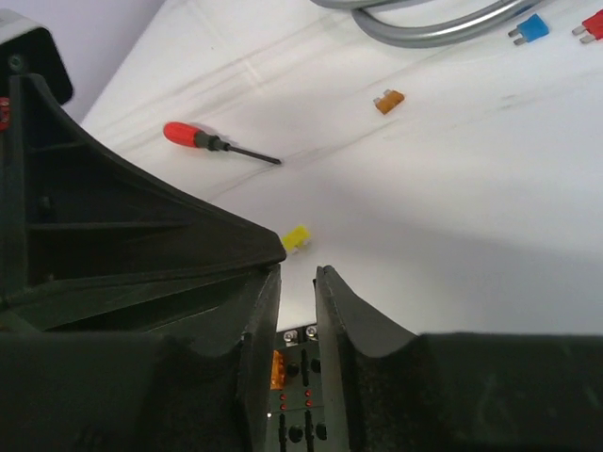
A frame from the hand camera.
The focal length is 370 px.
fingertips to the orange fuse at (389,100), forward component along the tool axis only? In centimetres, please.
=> 16.7 centimeters.
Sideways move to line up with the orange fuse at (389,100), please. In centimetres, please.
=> Right: 6.9 centimeters.
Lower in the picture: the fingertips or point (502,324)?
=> Point (502,324).
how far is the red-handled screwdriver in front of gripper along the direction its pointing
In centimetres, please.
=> 20.3 centimeters.
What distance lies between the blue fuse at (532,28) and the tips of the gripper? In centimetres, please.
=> 23.4 centimeters.
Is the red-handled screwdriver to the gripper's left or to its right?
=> Left.
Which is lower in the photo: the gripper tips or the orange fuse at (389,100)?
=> The gripper tips.
